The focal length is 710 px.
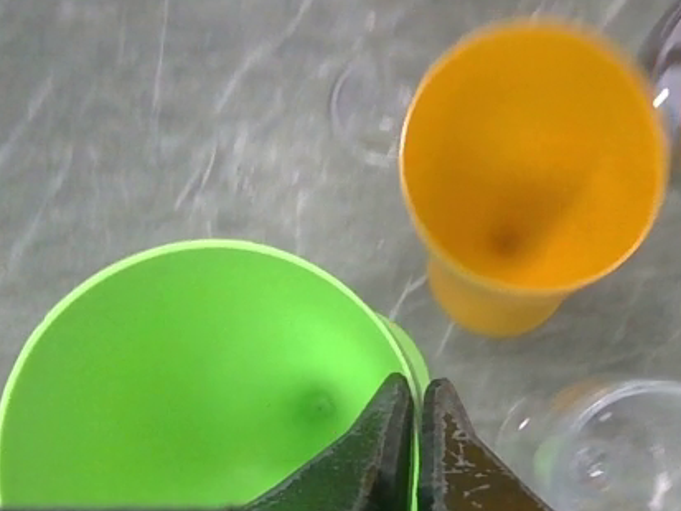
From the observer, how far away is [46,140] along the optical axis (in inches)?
16.55

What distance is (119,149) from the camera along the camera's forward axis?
1.356 ft

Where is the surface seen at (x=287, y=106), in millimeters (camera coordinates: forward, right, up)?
(405, -27, 81)

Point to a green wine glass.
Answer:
(187, 384)

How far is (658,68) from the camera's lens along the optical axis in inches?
14.21

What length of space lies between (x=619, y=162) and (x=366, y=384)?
11.9 centimetres

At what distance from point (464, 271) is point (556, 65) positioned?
0.08 metres

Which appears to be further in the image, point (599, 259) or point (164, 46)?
point (164, 46)

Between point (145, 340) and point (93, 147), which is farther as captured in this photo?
point (93, 147)

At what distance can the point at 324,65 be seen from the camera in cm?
40.7

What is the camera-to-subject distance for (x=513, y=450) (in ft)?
1.13

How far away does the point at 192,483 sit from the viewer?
179mm

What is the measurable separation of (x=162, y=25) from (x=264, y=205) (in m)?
0.12

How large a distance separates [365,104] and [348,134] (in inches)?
0.75

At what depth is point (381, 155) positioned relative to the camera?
392mm

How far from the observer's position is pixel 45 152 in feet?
1.38

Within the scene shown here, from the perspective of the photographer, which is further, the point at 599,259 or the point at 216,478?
the point at 599,259

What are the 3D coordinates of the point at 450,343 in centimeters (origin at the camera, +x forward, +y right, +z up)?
(36.3, 5.8, -4.6)
